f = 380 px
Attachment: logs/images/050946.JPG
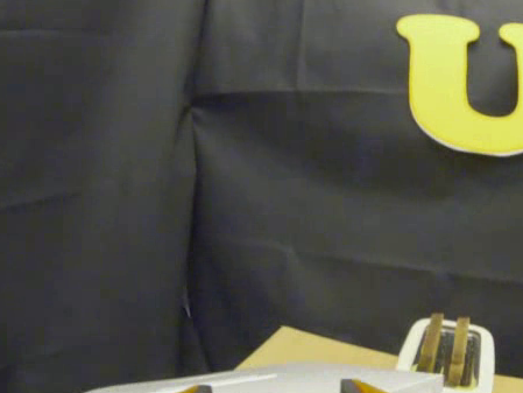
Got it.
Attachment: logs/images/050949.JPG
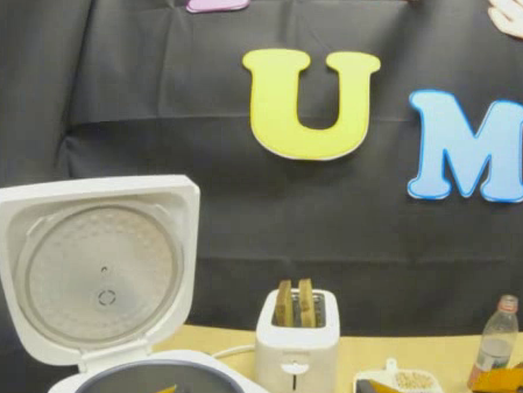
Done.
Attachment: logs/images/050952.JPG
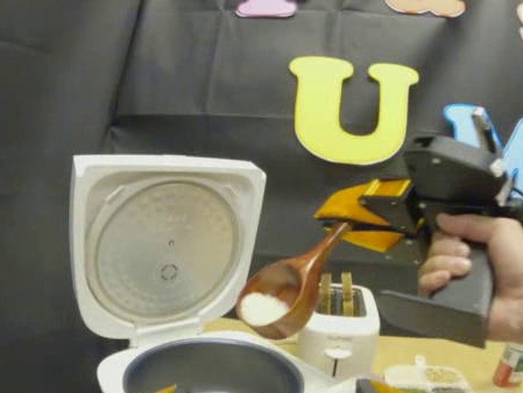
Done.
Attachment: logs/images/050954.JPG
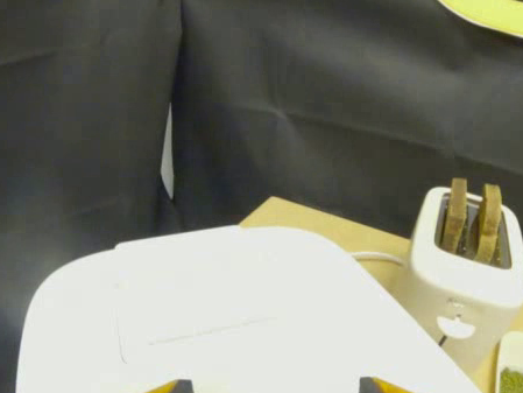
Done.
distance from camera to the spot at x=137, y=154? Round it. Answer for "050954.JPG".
Somewhere near 84 centimetres.
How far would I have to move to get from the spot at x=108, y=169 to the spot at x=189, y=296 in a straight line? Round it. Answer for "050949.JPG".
Around 62 centimetres.
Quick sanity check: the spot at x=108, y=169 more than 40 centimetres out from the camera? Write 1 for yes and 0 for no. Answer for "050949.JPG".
1
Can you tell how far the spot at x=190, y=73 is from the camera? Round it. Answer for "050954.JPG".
83 centimetres from the camera.
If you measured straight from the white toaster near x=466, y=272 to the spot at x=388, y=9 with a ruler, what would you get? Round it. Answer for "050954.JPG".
About 55 centimetres apart.
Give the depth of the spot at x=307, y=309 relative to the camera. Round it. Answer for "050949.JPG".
Maybe 60 centimetres.
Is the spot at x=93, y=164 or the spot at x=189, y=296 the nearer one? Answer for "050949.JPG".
That's the spot at x=189, y=296.
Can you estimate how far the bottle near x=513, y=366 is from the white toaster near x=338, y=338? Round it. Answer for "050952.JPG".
~36 centimetres
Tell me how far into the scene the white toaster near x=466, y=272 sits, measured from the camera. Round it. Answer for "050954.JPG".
Looks like 33 centimetres.
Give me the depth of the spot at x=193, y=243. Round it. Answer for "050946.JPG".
100 centimetres from the camera.
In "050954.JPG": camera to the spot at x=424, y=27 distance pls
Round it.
58 centimetres or so.
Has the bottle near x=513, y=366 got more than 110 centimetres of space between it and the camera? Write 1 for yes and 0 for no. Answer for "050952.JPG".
0
